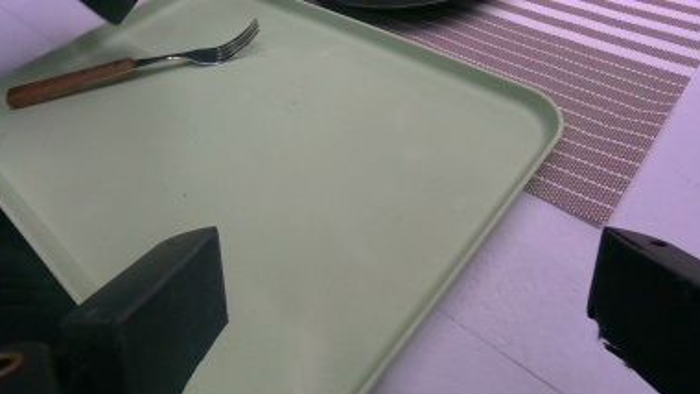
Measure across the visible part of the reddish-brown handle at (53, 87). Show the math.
Actual span ≈ 9.5 cm
Edges: (9, 99), (133, 66)
Span in pixels = √((133 − 9)² + (99 − 66)²) = 128 px
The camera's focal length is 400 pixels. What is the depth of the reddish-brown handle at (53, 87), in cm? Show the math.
Depth = focal length × actual span / span in pixels = 400 × 9.5 / 128 = 29.7 cm
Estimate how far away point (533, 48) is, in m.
0.299
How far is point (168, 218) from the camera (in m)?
0.238
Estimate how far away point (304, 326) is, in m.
0.193
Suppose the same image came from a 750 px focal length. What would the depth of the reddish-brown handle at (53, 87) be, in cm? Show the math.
Depth = focal length × actual span / span in pixels = 750 × 9.5 / 128 = 55.7 cm
